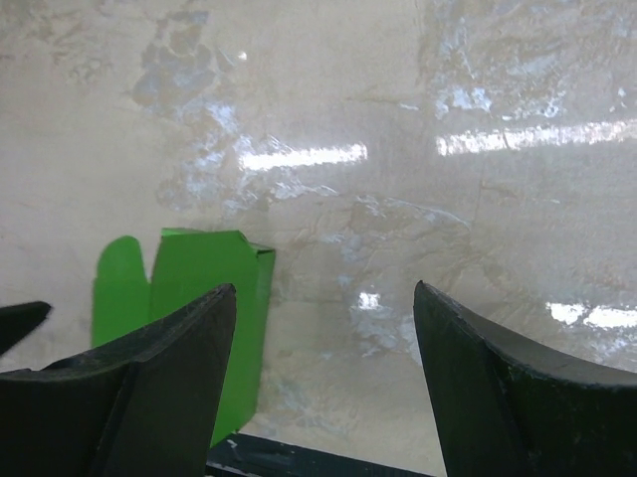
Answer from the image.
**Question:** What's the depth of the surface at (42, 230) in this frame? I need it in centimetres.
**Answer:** approx. 37.0 cm

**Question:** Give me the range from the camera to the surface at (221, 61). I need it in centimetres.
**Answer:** approx. 27.2 cm

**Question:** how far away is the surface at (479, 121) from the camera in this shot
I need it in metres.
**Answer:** approx. 0.212 m

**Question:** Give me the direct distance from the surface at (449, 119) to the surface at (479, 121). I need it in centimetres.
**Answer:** approx. 1.6 cm

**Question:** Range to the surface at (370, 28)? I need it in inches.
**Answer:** approx. 9.0 in

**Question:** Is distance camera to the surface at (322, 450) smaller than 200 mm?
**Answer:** no

